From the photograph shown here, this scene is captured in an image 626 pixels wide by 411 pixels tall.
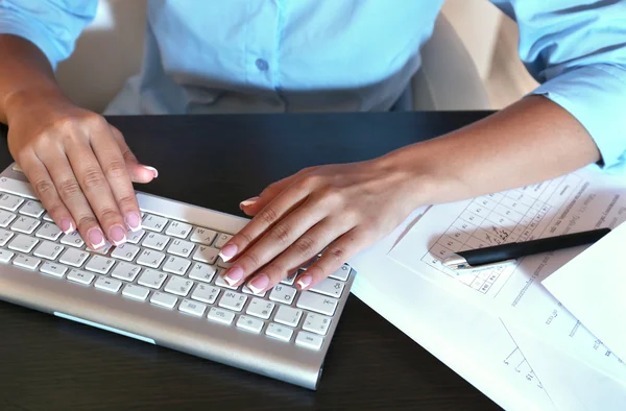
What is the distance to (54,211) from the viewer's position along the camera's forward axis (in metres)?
0.50

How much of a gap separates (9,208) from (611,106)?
0.63m

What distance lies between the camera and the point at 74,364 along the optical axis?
41 centimetres

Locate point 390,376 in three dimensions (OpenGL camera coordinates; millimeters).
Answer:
(60, -131, -420)

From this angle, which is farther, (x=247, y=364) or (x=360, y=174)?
(x=360, y=174)

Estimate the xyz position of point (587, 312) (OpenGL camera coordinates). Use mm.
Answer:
(233, -91, -463)

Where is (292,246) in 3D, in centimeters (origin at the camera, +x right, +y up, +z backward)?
(-2, -4, -49)

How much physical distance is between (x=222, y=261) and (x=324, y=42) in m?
0.41

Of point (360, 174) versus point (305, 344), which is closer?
point (305, 344)

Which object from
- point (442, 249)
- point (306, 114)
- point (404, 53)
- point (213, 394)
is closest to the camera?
point (213, 394)

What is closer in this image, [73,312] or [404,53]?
[73,312]

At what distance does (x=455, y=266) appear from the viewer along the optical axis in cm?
49

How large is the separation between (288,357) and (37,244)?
0.25 m

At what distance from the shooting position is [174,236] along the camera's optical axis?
495 millimetres

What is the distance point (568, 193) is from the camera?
59cm

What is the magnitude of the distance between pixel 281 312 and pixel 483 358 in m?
0.16

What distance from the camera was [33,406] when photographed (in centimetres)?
39

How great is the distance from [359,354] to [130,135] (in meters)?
0.39

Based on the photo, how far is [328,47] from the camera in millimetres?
771

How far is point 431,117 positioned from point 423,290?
0.97ft

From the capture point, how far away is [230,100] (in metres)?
0.88

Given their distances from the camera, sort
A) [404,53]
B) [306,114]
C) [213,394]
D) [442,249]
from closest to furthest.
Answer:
[213,394] < [442,249] < [306,114] < [404,53]

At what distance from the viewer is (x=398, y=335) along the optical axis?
1.47 ft
